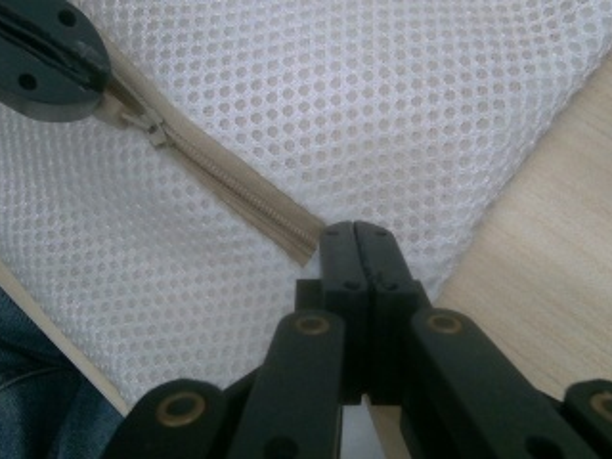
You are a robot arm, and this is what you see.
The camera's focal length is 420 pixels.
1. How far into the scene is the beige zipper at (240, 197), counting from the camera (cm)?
11.8 cm
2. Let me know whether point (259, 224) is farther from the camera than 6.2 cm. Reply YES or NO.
YES
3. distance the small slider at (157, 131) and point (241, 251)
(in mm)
44 mm
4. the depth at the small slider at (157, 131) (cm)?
12.2 cm
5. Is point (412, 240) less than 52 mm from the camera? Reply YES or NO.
NO
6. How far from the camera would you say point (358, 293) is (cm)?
6.6 cm
